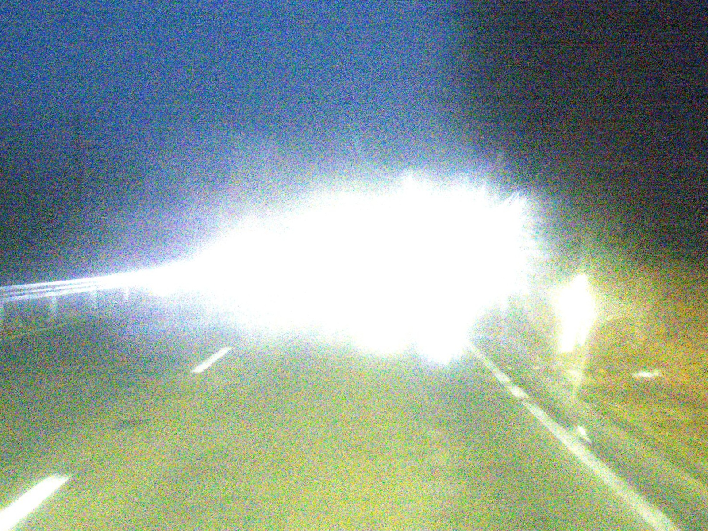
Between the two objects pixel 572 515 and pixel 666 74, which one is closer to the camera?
pixel 572 515

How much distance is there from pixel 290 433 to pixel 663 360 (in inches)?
225

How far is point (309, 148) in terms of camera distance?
62.4 meters

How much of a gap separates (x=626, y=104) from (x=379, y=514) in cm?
1825

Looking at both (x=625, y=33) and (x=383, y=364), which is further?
(x=625, y=33)

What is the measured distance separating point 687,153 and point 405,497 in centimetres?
1455

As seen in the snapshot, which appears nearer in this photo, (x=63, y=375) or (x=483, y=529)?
(x=483, y=529)

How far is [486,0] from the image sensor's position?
106 ft

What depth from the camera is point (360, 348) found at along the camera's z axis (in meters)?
20.0

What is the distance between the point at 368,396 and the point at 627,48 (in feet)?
43.1

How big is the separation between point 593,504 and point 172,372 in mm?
8810

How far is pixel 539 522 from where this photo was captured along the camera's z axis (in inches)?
318

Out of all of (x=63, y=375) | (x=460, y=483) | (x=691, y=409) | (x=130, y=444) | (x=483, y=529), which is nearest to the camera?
(x=483, y=529)

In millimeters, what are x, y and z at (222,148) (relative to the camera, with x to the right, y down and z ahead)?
(-5415, -4784, 62449)

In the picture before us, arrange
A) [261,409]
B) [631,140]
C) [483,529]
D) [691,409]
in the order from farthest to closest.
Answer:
[631,140] → [261,409] → [691,409] → [483,529]

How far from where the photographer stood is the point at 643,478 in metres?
9.47

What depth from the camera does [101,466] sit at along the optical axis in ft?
32.5

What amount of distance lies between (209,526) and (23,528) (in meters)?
0.96

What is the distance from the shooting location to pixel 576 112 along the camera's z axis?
2755 cm

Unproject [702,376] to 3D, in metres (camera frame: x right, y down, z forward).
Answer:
(3.25, 1.03, 14.12)

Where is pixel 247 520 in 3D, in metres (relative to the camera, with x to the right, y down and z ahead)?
(-0.58, 1.36, 8.16)

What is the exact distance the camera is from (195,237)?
62527 millimetres

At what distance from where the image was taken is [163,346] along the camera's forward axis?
67.5 feet
